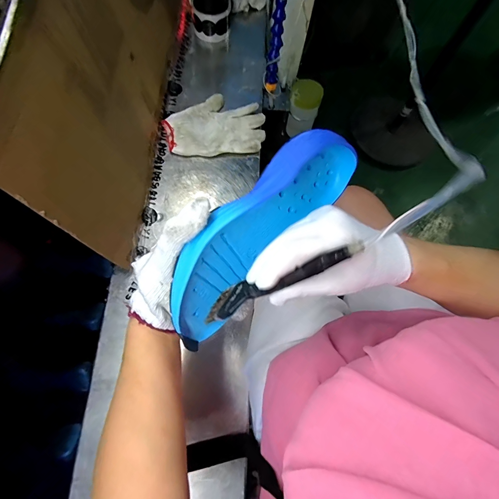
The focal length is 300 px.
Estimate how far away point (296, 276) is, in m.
0.250
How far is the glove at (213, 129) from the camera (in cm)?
60.1
